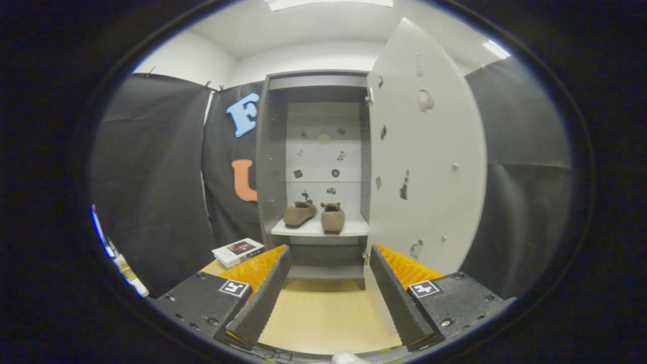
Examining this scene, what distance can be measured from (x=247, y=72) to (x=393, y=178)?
1.547 metres

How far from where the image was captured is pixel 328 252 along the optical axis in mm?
707

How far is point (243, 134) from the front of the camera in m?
0.909

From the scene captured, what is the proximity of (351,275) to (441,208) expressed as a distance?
0.506 metres

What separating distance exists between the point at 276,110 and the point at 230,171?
62.8cm

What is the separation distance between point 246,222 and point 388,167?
950 mm

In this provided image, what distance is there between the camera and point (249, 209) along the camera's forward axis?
3.087 ft

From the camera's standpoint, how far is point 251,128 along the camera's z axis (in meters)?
0.903

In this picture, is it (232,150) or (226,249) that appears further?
(232,150)

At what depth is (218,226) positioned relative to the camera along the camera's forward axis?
945 millimetres

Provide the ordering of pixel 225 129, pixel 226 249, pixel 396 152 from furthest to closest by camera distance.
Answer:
pixel 225 129
pixel 226 249
pixel 396 152

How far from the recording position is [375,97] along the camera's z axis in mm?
408

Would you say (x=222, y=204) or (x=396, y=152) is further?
(x=222, y=204)

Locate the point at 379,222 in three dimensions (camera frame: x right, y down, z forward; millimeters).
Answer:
(142, 121, 421)

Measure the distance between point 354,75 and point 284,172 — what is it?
21.45 inches

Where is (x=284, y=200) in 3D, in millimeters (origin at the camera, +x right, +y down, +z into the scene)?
(-193, 86, 695)

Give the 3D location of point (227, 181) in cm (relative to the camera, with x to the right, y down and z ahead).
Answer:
(-66.0, -1.9, 92.4)

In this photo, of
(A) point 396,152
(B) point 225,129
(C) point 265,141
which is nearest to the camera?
(A) point 396,152

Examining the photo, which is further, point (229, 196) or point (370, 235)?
point (229, 196)

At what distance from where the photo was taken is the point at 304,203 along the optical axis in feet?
2.107

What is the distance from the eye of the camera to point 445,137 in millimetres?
165

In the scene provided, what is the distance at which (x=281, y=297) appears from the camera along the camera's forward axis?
1.586ft

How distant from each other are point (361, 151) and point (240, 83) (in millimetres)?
1226
